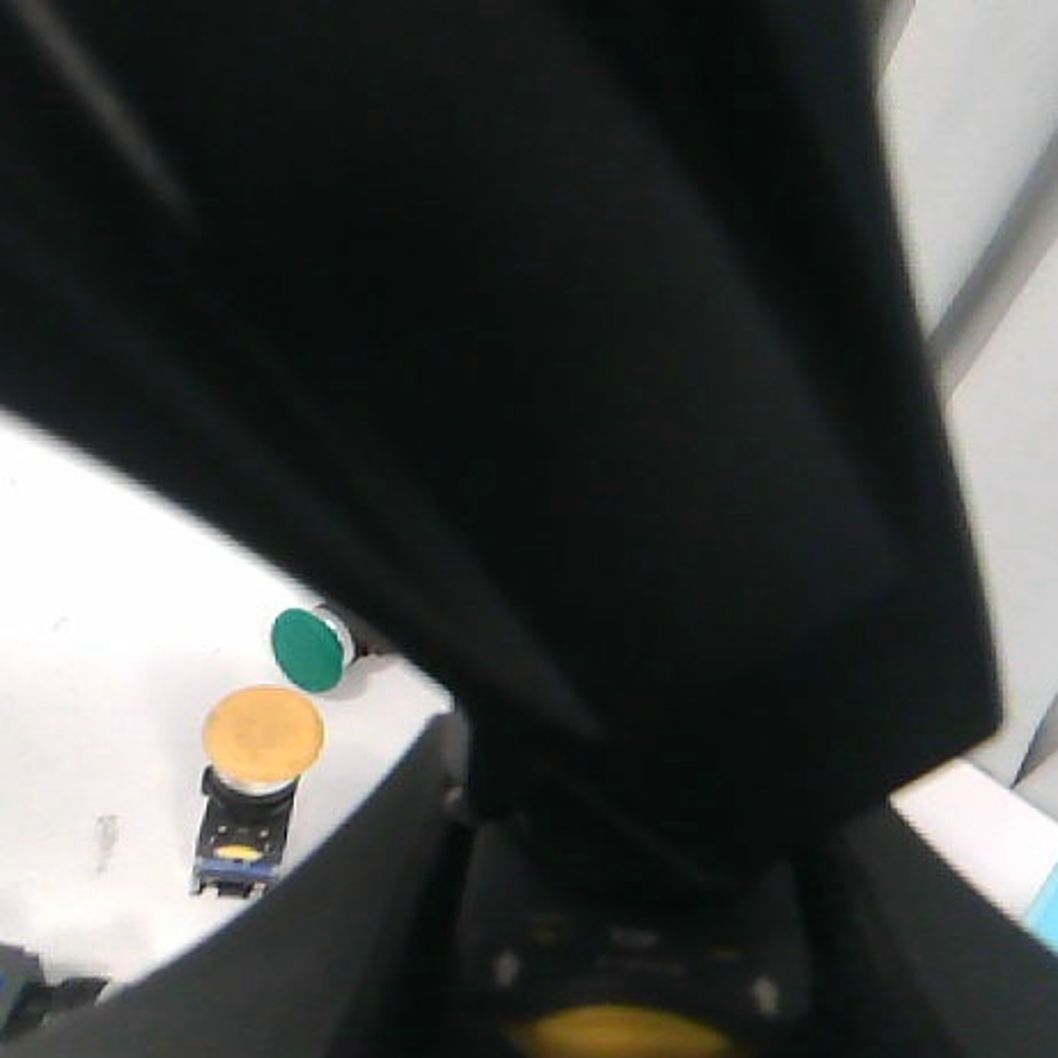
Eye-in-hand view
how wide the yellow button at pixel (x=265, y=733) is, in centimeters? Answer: 3.6
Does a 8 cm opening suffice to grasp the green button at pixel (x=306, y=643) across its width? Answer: Yes
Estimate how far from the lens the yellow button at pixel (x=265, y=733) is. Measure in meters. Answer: 0.371
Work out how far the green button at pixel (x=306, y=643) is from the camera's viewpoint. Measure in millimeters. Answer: 479
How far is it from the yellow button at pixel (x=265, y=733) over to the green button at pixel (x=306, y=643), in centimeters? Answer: 11.1
